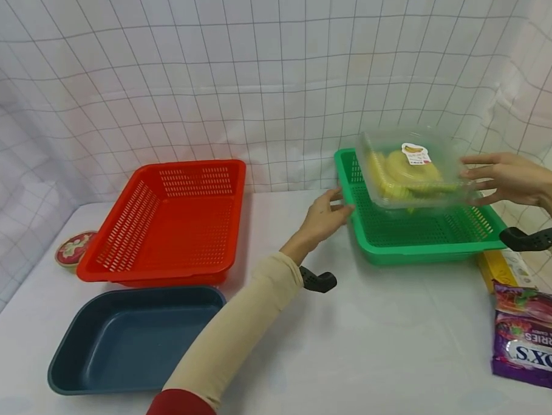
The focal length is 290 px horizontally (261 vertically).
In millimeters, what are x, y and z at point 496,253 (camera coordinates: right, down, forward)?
(419, 97, 532)

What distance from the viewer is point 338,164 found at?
2.212 ft

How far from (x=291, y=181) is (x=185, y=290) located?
14.84 inches

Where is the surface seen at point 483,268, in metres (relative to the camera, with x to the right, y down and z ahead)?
(0.396, 0.129, 0.537)

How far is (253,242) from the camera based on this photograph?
0.65m

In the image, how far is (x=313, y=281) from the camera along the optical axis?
41.5 centimetres

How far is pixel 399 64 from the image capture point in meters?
0.56

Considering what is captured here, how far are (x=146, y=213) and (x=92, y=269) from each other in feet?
0.69

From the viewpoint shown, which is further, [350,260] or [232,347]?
[350,260]

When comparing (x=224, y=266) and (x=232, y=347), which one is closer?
(x=232, y=347)

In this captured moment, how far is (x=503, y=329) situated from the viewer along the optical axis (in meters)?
0.44

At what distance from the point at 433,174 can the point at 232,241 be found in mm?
393

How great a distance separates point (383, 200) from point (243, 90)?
0.36m

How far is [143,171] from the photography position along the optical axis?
0.70m

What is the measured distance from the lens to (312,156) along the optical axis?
716mm

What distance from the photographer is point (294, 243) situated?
43.1 centimetres

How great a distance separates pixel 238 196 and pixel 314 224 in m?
0.23

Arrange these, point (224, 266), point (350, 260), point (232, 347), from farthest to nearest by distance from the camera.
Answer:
point (350, 260), point (224, 266), point (232, 347)

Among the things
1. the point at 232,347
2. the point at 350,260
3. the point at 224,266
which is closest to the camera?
the point at 232,347

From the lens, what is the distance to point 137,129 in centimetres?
64.8

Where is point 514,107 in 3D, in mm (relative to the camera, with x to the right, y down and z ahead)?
(408, -188, 474)

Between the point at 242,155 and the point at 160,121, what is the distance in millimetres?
192
